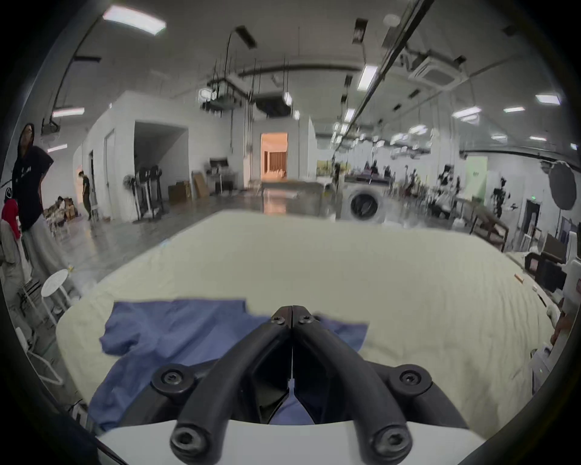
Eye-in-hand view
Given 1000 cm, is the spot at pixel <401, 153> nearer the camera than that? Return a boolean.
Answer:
true
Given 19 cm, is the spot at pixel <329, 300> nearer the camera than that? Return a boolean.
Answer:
false
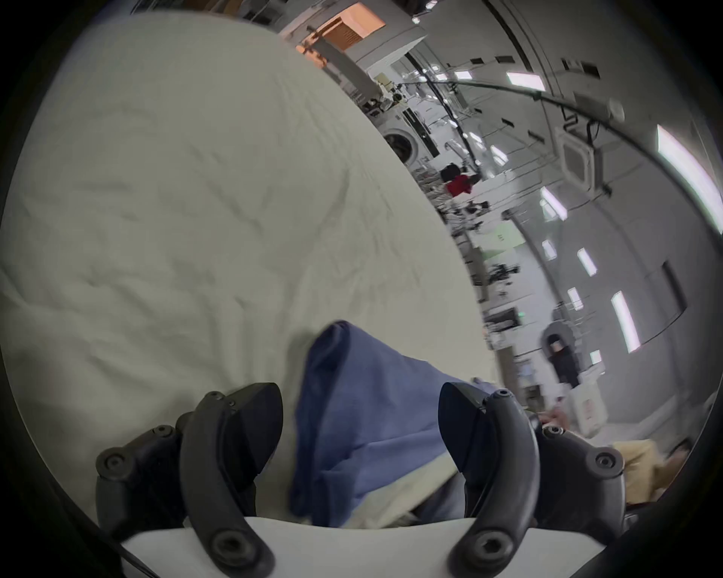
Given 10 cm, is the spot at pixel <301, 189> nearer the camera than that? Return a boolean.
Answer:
false
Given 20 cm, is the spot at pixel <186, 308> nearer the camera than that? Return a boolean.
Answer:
true
